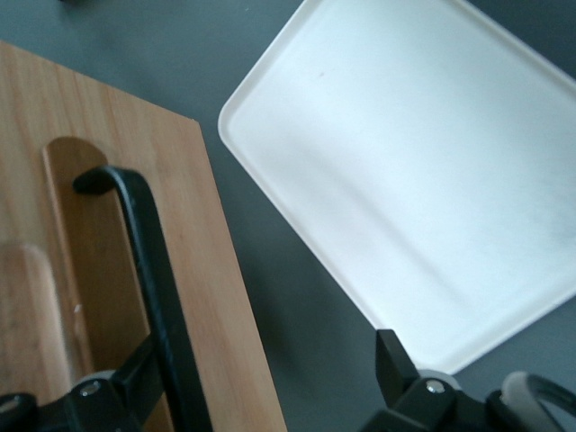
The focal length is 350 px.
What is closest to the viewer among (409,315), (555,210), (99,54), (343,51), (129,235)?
(129,235)

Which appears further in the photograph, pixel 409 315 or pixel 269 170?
pixel 269 170

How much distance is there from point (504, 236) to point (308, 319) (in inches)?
8.50

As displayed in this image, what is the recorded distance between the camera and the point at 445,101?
0.324 m

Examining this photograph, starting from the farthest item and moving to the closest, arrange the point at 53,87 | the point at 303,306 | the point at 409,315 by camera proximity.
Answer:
the point at 303,306 > the point at 409,315 > the point at 53,87

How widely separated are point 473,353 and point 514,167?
0.172 m

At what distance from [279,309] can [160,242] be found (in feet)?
0.972

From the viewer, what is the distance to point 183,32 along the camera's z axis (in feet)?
1.504

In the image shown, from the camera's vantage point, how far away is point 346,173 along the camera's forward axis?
36.7cm

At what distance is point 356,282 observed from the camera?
0.363 m

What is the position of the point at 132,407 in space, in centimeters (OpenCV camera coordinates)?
(-5.0, 6.0, 10.9)

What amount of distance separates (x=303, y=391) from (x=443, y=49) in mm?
390

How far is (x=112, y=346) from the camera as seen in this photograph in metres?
0.147

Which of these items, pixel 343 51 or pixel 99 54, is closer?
pixel 343 51

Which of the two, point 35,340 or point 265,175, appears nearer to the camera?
point 35,340

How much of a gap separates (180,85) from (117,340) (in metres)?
0.395

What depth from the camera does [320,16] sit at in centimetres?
37.6

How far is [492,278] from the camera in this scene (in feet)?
1.016

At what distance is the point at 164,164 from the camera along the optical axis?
0.719ft

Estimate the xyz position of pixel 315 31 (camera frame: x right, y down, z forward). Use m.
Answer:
(0.026, -0.204, 0.379)

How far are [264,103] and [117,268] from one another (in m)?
0.297

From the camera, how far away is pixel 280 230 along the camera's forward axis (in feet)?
1.338

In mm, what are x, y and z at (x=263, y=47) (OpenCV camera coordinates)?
(-34, -200, 407)
